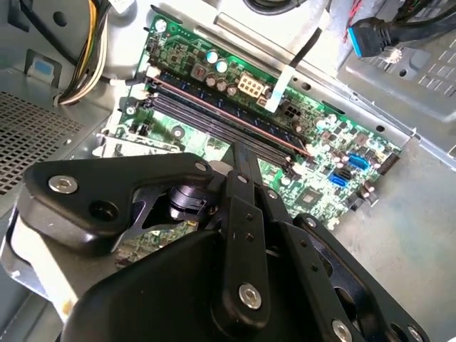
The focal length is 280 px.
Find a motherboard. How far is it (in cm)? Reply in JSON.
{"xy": [201, 99], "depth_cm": 20.9}
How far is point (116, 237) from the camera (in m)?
0.067
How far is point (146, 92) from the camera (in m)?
0.219
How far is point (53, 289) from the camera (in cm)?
6.2
